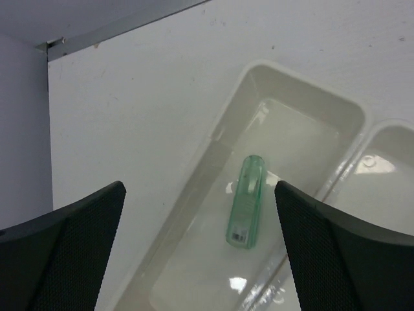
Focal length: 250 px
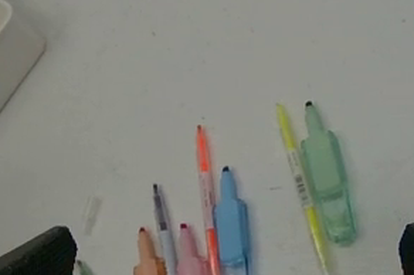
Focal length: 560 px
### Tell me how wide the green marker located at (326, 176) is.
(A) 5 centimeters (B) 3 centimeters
B

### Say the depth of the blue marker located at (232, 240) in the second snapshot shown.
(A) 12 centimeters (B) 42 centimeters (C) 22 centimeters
B

